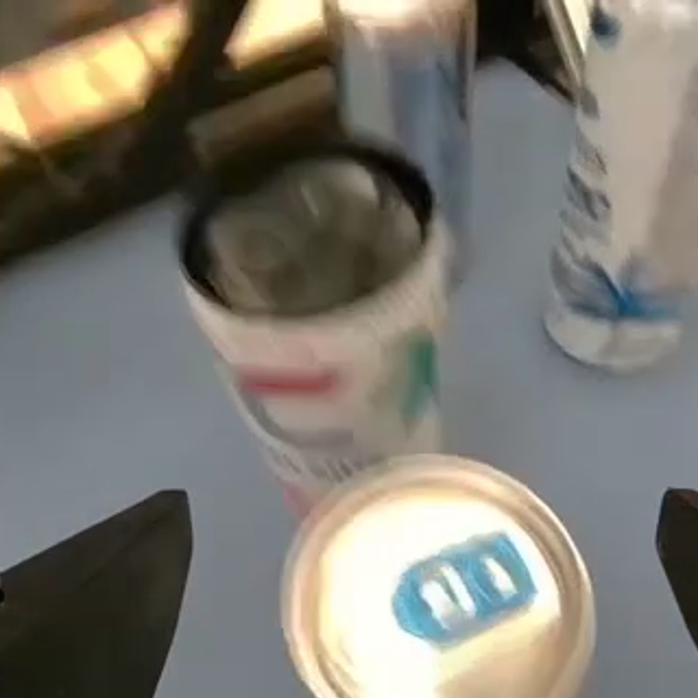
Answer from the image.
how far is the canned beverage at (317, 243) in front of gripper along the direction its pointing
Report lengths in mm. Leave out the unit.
50

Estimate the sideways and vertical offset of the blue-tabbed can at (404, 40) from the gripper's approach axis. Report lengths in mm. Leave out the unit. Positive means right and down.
[4, -88]

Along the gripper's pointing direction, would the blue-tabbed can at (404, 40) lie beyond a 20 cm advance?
no

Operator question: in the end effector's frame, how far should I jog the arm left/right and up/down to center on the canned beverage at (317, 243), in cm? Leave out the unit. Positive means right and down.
[-1.9, -3.6]

